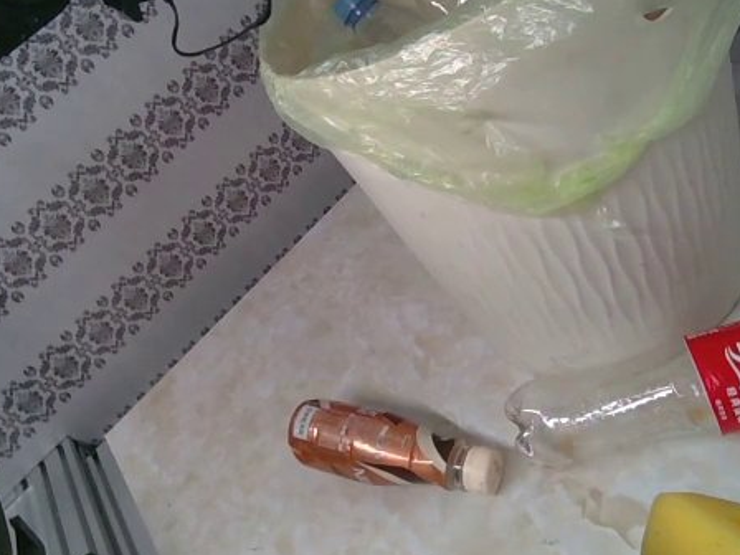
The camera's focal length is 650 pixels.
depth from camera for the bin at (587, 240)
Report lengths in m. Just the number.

0.374

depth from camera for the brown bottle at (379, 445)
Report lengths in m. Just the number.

0.478

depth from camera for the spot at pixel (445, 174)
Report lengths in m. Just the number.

0.330

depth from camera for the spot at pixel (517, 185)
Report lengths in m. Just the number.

0.334

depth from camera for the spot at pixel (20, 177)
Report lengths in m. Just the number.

0.683

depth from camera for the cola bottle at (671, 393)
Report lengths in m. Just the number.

0.407

